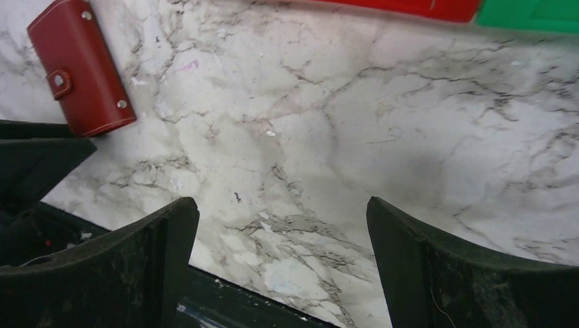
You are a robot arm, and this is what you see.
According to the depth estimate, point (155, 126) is 10 inches from the camera.
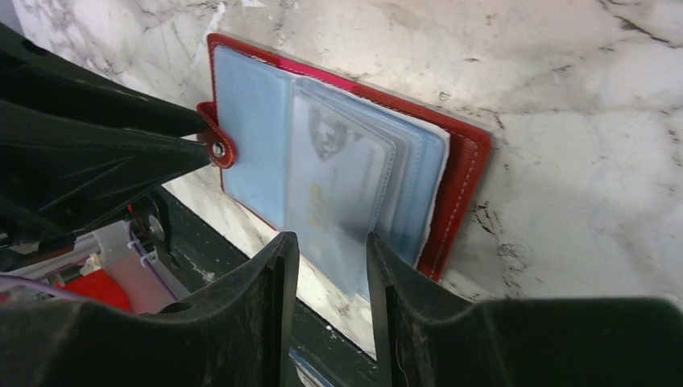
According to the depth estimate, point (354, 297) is 8 inches from the camera.
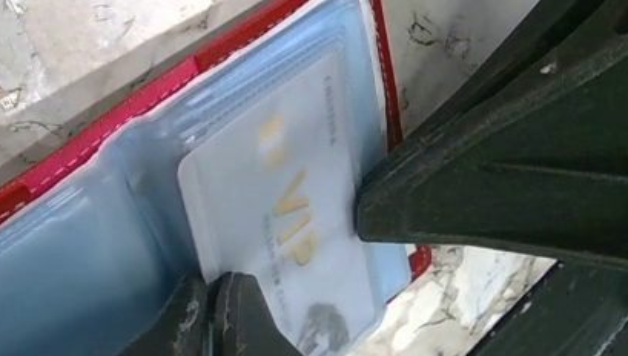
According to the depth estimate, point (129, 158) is 5 inches from the camera.
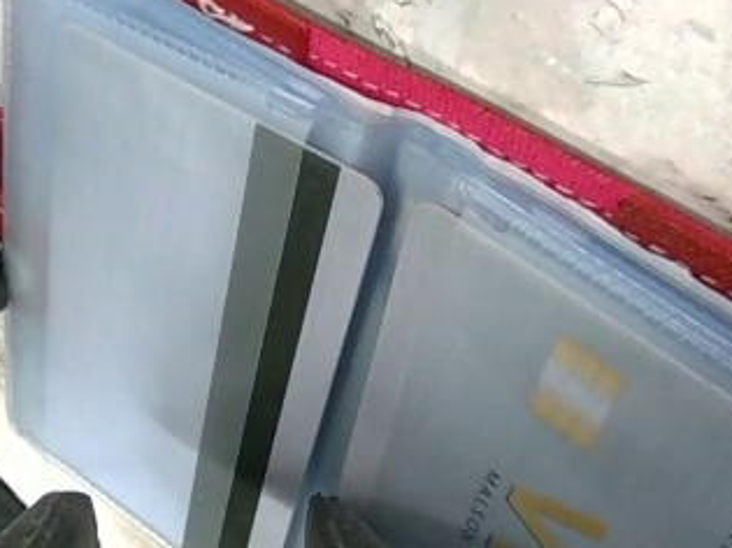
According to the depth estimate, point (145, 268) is 6 inches from the camera.
